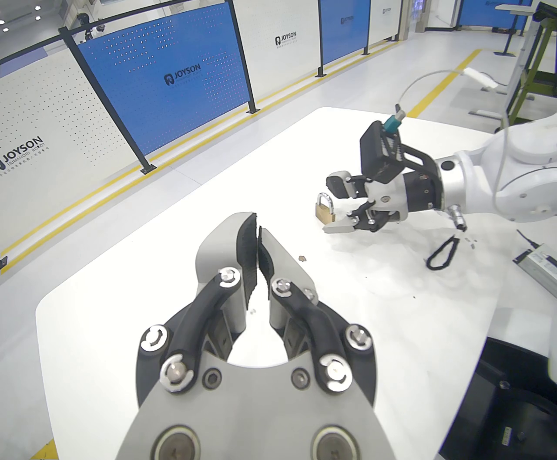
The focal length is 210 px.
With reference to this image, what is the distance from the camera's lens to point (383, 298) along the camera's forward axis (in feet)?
0.910

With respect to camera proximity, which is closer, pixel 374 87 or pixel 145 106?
pixel 145 106

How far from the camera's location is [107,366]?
0.922 feet

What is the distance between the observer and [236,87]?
2304 millimetres

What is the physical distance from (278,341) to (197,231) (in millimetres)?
268

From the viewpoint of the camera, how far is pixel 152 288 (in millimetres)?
356

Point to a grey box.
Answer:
(537,262)

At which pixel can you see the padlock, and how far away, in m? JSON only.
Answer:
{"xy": [324, 210], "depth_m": 0.361}

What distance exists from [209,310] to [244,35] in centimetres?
291.1

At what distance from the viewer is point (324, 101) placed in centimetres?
240.1

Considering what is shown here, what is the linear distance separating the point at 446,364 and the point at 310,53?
3726 mm

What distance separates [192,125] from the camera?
2.161 meters

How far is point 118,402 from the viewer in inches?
9.79

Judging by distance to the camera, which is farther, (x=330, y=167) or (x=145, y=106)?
(x=145, y=106)

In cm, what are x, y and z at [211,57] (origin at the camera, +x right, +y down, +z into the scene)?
(-51.2, -172.7, 197.8)

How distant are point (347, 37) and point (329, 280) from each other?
14.709 ft

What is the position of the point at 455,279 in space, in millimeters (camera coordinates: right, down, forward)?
(267, 64, 274)

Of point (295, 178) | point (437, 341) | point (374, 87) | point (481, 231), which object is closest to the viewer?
point (437, 341)

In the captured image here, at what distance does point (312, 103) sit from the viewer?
95.05 inches
